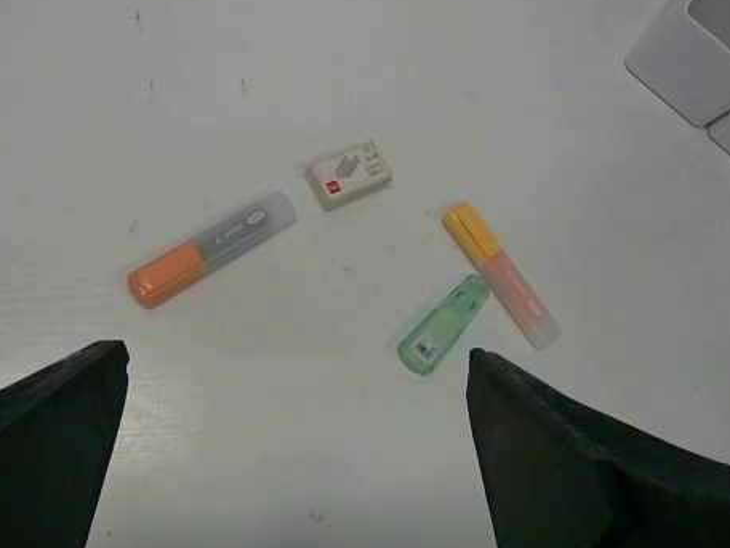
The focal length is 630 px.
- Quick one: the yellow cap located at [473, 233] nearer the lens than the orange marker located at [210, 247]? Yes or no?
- No.
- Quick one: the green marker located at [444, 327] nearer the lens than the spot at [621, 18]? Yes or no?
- Yes.
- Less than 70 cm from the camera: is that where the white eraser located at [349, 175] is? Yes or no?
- Yes.
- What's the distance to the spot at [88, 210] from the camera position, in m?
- 0.385 m.
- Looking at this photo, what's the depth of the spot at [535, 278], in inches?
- 18.7 in.
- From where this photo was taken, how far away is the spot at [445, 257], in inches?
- 17.9 in from the camera.
